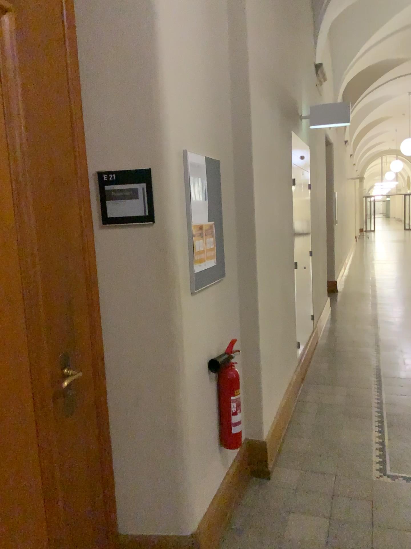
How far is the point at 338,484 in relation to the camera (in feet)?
8.34

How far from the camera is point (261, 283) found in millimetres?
2846

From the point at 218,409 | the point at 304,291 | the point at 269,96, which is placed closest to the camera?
the point at 218,409

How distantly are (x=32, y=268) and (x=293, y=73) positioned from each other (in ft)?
10.5

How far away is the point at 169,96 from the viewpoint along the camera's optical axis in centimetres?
178

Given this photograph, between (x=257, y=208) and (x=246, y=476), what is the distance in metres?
1.56

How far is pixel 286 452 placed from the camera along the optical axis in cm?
292

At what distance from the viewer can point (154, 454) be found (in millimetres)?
1903

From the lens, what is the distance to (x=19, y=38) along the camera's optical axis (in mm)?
1433

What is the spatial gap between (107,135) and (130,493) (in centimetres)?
148

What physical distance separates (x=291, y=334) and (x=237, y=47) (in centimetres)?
221

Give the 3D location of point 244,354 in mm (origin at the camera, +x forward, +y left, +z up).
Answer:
(2596, -226, -487)

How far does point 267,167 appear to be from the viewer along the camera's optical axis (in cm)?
298

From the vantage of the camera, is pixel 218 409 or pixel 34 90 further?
pixel 218 409

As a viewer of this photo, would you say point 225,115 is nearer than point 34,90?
No

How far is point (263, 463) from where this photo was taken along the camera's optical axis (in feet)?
8.91

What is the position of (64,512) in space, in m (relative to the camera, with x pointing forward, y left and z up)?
(1.60, 0.49, -0.86)

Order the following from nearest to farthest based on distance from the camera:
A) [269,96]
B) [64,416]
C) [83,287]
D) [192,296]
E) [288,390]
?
[64,416], [83,287], [192,296], [269,96], [288,390]

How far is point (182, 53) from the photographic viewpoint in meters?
1.89

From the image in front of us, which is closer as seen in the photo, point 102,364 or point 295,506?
point 102,364

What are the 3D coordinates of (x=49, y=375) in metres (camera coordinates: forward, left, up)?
(1.53, 0.52, -0.36)

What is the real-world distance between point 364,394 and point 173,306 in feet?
8.32

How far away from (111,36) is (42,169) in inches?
23.5
